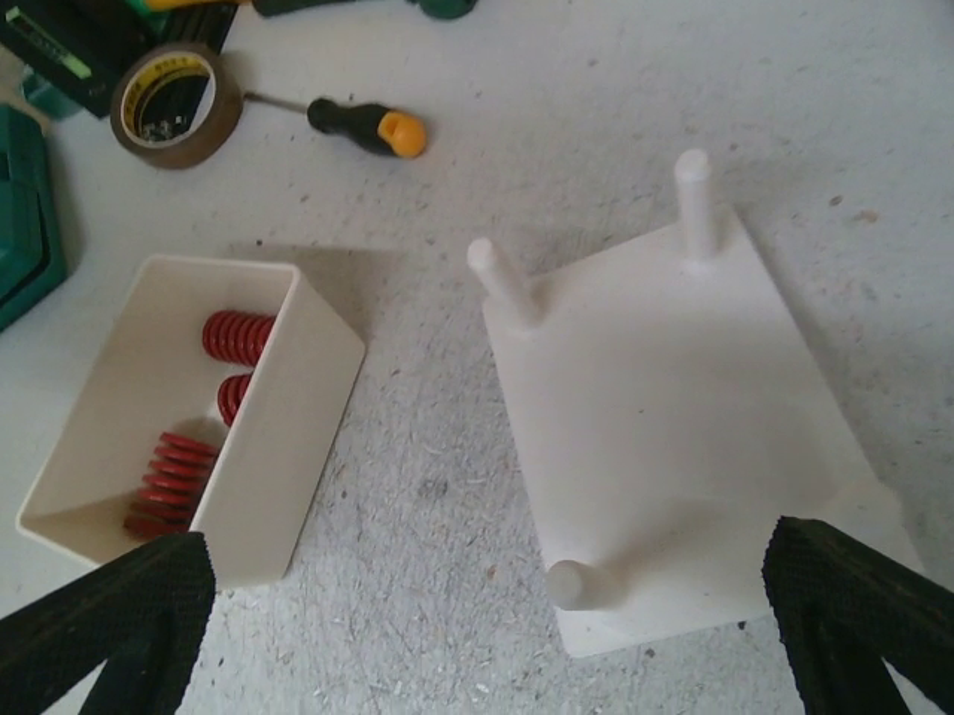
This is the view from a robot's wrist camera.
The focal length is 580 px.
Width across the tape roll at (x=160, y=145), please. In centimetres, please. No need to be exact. 10 centimetres wide.
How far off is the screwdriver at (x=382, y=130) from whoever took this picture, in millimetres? Depth: 334 millimetres.
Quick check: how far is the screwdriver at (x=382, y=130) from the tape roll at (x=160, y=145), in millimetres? Close to 202 millimetres.
